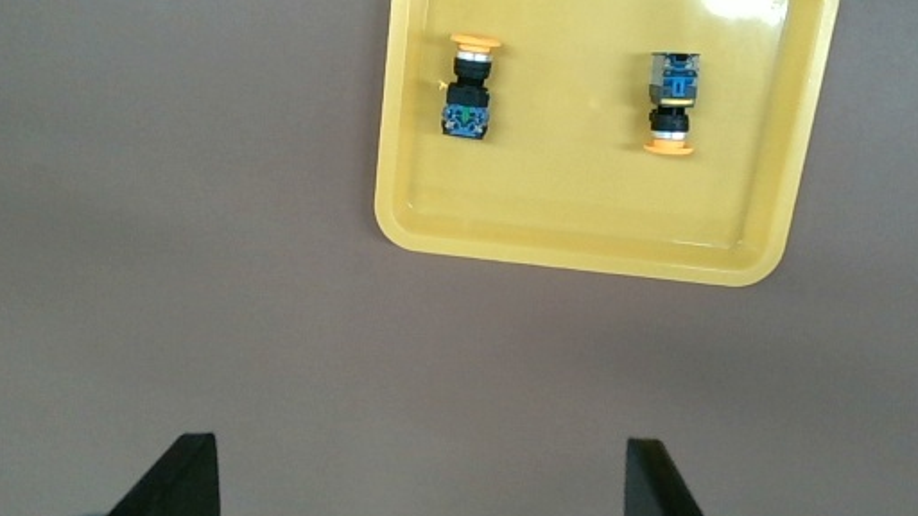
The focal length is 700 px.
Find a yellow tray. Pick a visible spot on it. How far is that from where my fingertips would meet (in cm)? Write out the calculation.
Where the fingertips would meet: pixel (428, 454), depth ~ 16.4 cm
Yellow tray: pixel (596, 249), depth ~ 57.2 cm
Ahead = object depth - fingertip depth = 57.2 - 16.4 = 40.8 cm
Right of the fingertips ~ 11.1 cm
Down from the fingertips ~ -2.0 cm
Distance = sqrt(ahead**2 + right**2 + down**2) = sqrt(40.8**2 + 11.1**2 + (-2.0)**2) = 42.3 cm
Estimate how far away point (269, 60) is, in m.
0.556
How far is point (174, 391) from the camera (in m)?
0.620
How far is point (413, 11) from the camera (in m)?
0.526
